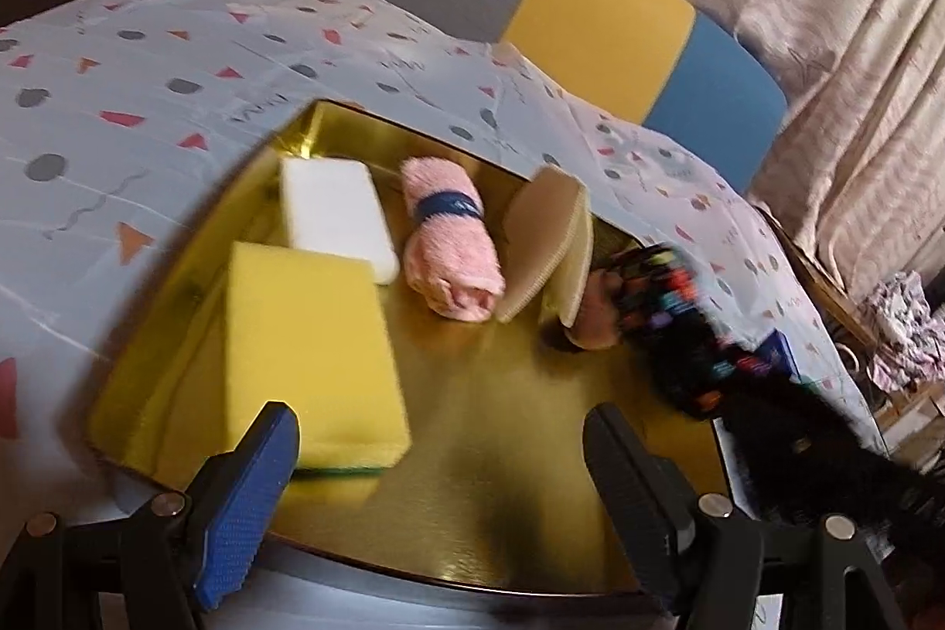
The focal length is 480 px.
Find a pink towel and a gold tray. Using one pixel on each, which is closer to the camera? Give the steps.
Pink towel: pixel (452, 270), depth ≈ 24.9 cm
Gold tray: pixel (490, 497), depth ≈ 20.4 cm
Comparison: 20.4 < 24.9
Closer: gold tray
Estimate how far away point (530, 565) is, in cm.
18.5
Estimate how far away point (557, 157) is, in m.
0.63
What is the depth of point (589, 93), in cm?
97.0
